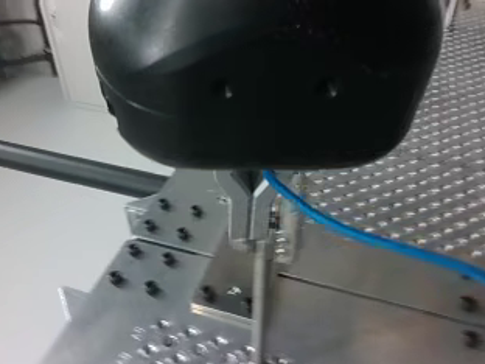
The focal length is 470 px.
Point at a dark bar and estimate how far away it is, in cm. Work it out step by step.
Pixel: (134, 182)
Edges: (17, 171), (22, 146)
Span in pixels = √((22 - 17)² + (171 - 146)²) = 25 px
True span ≈ 2.8 cm
Distance from the camera = focal length × true span / span in pixels = 470 × 2.8 / 25 = 52.6 cm
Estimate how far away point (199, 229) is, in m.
0.394
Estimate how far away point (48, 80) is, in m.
2.128
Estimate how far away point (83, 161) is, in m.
0.519
